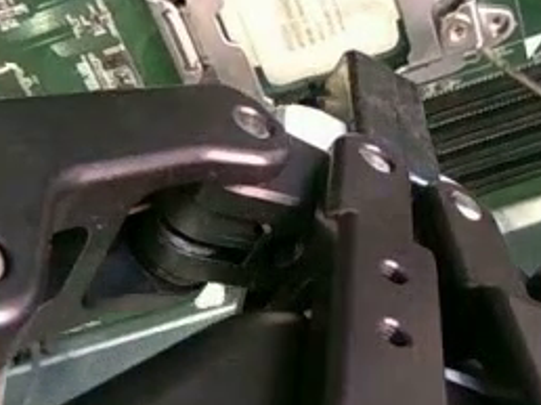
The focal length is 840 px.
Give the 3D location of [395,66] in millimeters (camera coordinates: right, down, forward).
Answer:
(35, -38, 230)

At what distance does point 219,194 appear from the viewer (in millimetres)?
110

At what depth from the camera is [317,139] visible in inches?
5.06

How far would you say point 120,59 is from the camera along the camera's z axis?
0.760 ft

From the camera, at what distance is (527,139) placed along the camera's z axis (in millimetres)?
249

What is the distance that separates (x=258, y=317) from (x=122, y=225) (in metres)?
0.030

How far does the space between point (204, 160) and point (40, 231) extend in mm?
31

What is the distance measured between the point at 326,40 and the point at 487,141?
64 millimetres

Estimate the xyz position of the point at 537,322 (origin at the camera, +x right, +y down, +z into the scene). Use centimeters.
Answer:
(3.1, 1.4, 9.6)

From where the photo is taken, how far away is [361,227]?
99 mm

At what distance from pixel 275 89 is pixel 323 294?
148 millimetres

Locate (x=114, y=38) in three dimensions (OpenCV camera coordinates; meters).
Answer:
(-0.043, -0.045, 0.228)

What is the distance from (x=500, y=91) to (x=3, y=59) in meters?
0.141

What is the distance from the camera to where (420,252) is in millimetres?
100

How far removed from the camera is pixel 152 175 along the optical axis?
0.319 feet

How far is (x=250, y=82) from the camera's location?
229 millimetres

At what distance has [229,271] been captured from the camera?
0.111 metres
